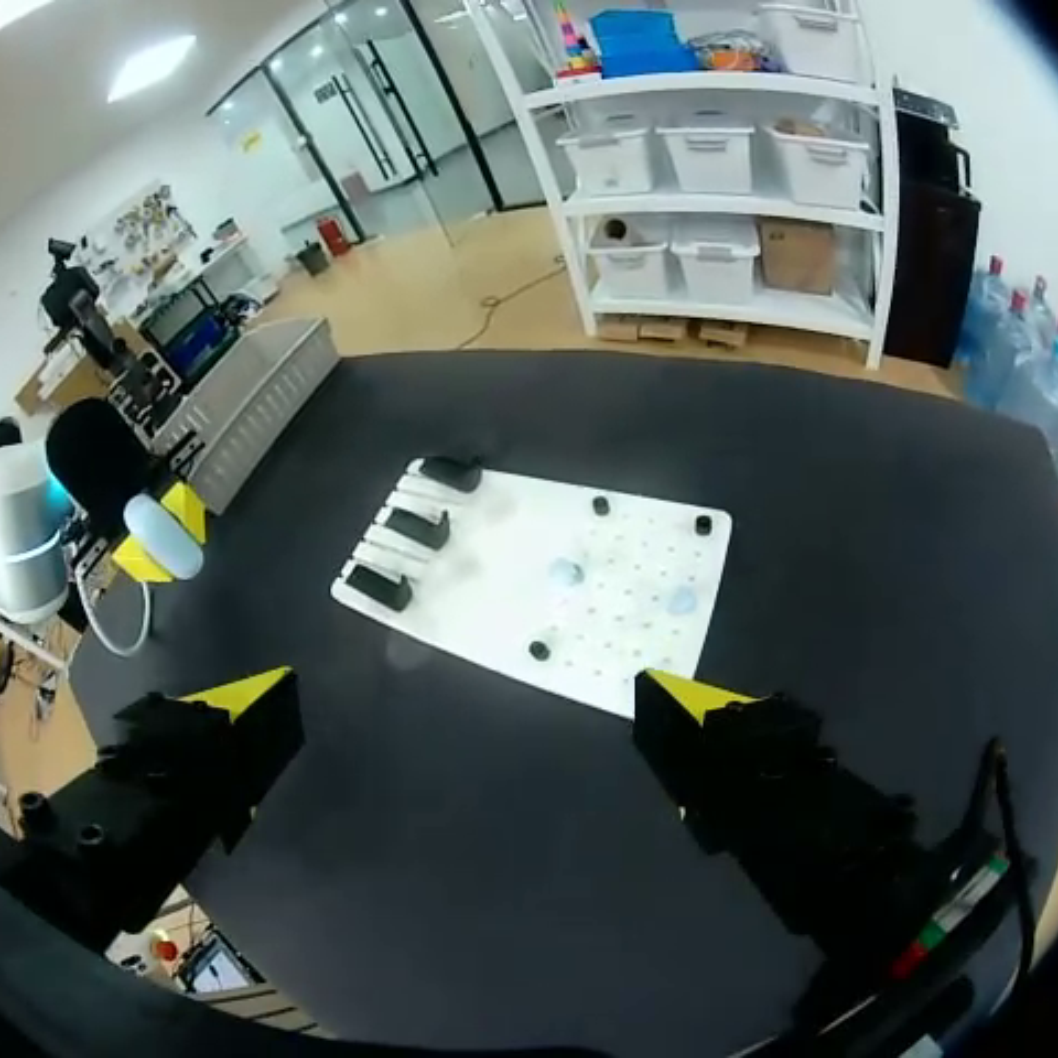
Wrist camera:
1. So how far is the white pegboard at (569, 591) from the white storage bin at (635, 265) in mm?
1504 mm
